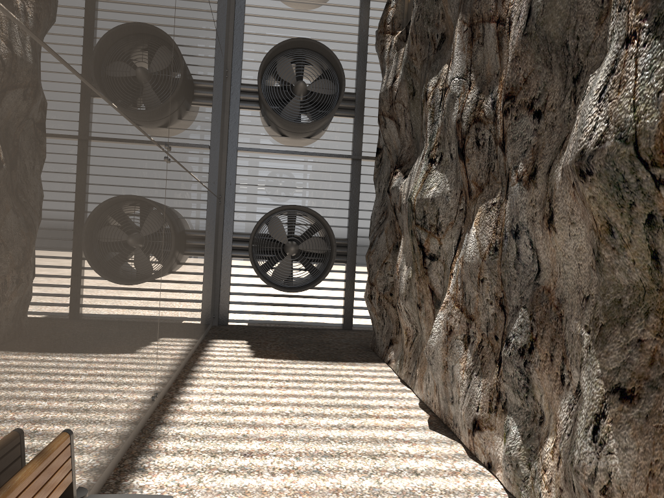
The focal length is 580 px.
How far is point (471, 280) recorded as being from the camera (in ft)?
16.8

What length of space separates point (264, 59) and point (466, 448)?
7.78 metres

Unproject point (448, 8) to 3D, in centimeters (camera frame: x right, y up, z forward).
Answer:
(131, 270, 647)

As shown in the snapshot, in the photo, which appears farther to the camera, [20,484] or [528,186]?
[528,186]

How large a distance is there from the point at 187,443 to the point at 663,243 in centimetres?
387

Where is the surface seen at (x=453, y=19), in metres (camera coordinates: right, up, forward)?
(1.35, 2.56, 6.40)

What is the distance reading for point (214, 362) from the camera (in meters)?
8.07

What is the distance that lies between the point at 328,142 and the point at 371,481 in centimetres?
871

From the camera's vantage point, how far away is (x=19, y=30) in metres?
2.25

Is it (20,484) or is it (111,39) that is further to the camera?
(111,39)

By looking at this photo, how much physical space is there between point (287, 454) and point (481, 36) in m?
4.16

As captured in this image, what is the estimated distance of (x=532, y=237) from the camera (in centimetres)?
409

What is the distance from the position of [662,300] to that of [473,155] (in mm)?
2761

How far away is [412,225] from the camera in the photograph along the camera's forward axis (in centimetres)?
665

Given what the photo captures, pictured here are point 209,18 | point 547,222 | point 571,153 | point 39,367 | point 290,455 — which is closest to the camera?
point 39,367

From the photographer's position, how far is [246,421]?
218 inches

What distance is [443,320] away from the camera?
556 centimetres

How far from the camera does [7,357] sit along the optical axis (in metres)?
2.30

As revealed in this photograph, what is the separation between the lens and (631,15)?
9.46 ft

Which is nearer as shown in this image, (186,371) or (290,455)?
(290,455)

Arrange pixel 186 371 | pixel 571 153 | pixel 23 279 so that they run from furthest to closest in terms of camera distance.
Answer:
pixel 186 371
pixel 571 153
pixel 23 279

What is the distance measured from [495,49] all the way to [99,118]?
132 inches

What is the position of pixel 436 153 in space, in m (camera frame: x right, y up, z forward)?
(1.16, 1.06, 6.40)
